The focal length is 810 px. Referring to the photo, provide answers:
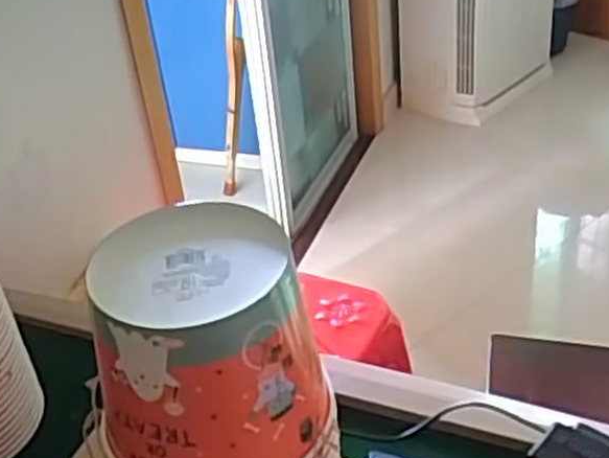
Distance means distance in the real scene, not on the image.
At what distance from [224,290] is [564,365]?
2.952 ft

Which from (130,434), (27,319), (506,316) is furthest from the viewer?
(506,316)

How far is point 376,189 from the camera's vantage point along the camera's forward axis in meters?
2.389

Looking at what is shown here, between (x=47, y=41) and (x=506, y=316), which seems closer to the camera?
(x=47, y=41)

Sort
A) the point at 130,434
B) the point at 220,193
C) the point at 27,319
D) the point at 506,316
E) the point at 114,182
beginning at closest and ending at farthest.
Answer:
the point at 130,434 < the point at 27,319 < the point at 114,182 < the point at 506,316 < the point at 220,193

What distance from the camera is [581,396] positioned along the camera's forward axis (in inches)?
49.16

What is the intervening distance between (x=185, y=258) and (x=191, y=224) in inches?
1.30

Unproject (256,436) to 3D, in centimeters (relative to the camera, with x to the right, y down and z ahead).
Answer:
(-3.1, 12.8, 50.8)

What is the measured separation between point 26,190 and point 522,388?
0.801m

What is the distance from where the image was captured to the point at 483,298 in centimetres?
220.8

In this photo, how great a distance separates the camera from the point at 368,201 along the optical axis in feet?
7.691

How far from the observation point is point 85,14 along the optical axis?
127.1 centimetres

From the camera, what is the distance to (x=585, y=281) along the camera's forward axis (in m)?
2.349

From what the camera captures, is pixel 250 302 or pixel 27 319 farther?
pixel 27 319

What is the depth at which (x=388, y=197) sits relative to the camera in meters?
2.357

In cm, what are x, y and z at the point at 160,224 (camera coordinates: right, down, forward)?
(-9.9, -0.3, 55.1)

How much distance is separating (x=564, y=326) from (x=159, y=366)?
1.946 m

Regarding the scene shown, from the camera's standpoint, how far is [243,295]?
1.579 ft

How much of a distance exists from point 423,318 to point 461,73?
101.4cm

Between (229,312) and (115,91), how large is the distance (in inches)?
38.20

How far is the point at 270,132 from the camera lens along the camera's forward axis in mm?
2343

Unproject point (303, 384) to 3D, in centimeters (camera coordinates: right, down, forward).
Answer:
(-0.2, 9.9, 52.8)

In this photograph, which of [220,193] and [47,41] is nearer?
[47,41]
